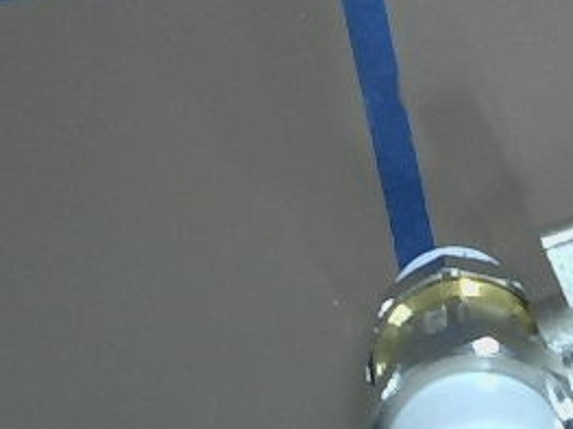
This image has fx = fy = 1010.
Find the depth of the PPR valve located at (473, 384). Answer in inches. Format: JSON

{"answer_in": 6.9}

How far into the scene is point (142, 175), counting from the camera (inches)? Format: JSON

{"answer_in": 10.2}

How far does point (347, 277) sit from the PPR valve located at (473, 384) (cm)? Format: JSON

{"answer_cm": 8.8}

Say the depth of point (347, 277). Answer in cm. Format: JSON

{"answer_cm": 26.1}

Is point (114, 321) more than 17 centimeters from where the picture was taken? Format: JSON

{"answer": true}

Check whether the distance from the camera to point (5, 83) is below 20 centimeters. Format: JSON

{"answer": false}

